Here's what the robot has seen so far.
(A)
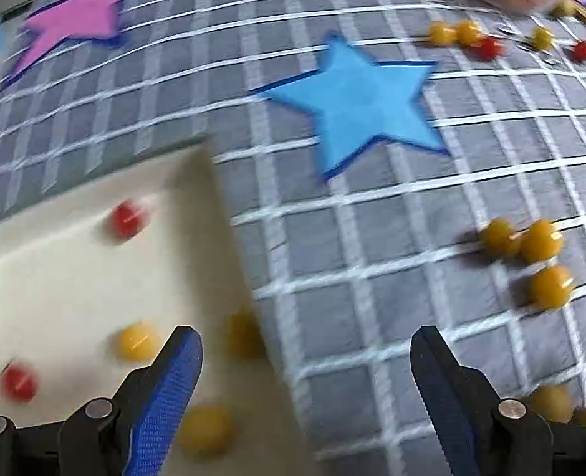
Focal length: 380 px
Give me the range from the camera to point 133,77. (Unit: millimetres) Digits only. 265
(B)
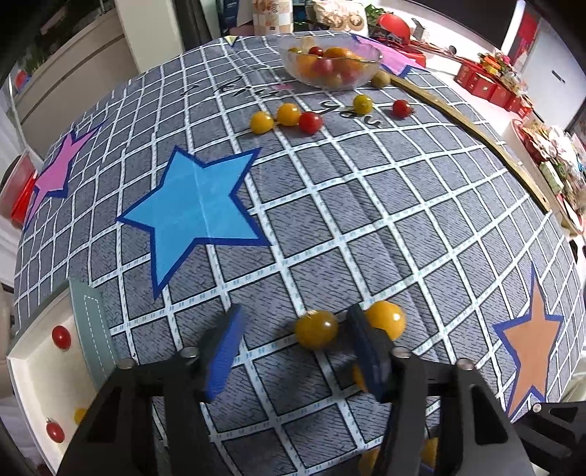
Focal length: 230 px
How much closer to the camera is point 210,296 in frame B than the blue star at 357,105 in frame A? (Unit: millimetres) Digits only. 110
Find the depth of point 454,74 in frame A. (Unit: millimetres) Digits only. 245
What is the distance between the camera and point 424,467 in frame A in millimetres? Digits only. 156
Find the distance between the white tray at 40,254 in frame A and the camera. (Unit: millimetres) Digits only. 209
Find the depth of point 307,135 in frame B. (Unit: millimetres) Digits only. 178
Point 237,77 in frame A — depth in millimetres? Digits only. 254
